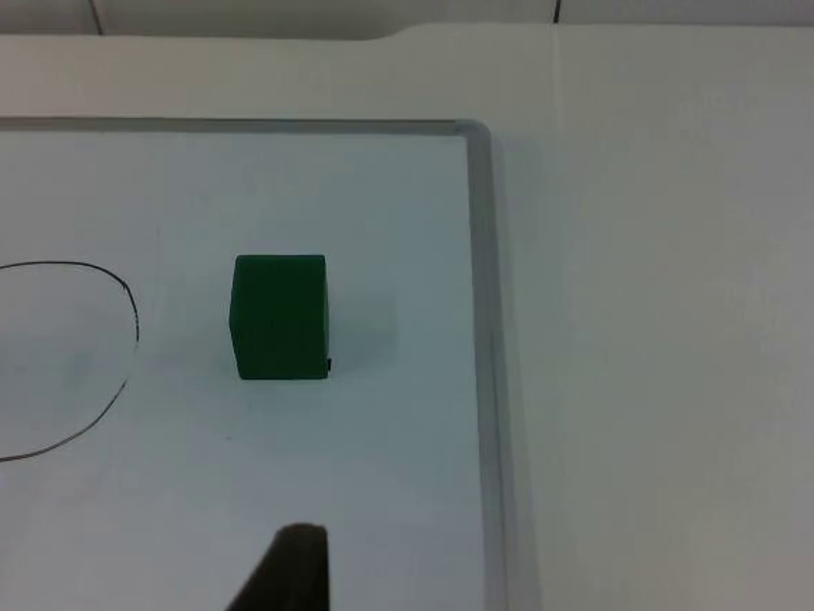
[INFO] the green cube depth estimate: 16.9 inches.
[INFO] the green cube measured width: 2.0 inches.
